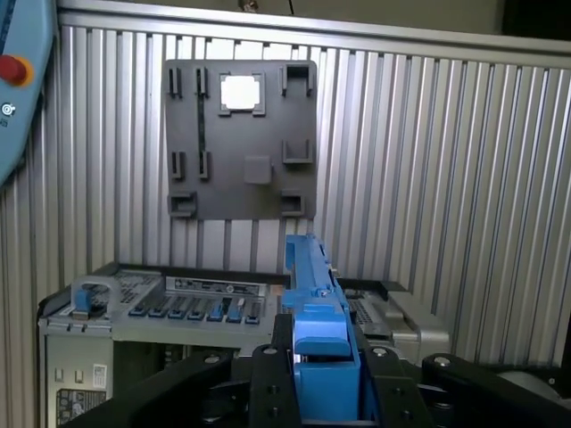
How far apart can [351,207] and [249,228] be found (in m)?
0.15

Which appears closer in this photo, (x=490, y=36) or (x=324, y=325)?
(x=324, y=325)

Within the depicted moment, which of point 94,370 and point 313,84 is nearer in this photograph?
point 94,370

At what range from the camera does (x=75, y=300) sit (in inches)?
13.80

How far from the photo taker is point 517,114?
0.51 m

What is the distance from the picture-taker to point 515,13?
49.13 inches

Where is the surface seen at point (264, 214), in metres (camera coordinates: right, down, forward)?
(-0.029, -0.006, 0.503)

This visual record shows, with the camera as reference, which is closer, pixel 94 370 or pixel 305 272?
pixel 305 272

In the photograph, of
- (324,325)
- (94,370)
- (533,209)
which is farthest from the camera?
(533,209)

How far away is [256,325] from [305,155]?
0.24 metres

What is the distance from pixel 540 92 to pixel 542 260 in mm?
252

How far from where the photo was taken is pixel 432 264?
1.747 feet

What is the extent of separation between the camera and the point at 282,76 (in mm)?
480

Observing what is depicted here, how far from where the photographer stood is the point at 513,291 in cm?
54.2

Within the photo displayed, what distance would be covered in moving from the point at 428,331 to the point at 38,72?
0.55 metres

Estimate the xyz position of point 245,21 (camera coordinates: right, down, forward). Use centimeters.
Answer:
(-5.4, -27.1, 48.2)

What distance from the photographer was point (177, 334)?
348mm

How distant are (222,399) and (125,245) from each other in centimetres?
44.6

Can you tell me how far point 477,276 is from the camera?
1.764ft

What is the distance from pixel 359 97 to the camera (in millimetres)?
506

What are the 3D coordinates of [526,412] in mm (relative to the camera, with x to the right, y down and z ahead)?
(61, 49, 88)

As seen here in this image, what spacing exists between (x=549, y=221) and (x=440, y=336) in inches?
12.41

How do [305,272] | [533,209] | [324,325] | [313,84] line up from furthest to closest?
[533,209], [313,84], [305,272], [324,325]
